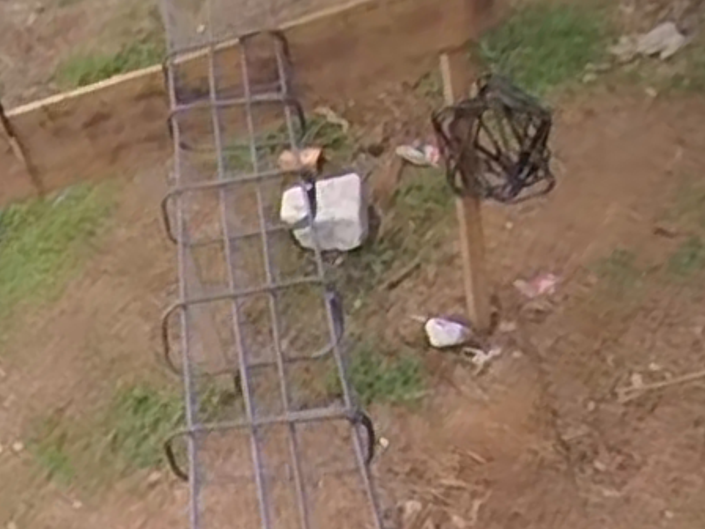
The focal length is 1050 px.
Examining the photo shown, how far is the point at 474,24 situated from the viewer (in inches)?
67.79

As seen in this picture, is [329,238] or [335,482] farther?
[329,238]

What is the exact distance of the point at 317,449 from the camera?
75.11 inches

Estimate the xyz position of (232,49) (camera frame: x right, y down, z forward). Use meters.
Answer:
(-0.182, -0.325, 1.597)

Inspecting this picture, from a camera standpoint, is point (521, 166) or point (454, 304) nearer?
point (521, 166)

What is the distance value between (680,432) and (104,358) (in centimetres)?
121.6

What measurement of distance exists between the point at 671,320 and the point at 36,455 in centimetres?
132.1

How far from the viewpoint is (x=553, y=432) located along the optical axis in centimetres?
198.8

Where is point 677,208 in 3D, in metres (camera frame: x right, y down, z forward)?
(0.753, -0.129, 2.397)

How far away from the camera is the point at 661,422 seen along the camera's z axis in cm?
194.0

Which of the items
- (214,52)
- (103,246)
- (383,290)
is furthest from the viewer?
(103,246)

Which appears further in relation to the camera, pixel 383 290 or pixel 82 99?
pixel 383 290

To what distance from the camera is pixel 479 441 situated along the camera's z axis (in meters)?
1.998

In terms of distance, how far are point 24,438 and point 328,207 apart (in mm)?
827

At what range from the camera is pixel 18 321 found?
2.487 m

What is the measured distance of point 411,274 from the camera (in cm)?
246.6

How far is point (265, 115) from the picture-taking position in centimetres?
147.8

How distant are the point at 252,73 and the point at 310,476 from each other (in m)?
0.740

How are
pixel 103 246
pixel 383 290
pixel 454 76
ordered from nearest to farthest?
1. pixel 454 76
2. pixel 383 290
3. pixel 103 246

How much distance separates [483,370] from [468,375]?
0.034 meters

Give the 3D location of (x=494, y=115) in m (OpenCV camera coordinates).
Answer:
(0.254, -0.265, 1.858)

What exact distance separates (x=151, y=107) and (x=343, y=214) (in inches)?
34.52

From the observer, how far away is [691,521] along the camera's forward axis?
1764 mm
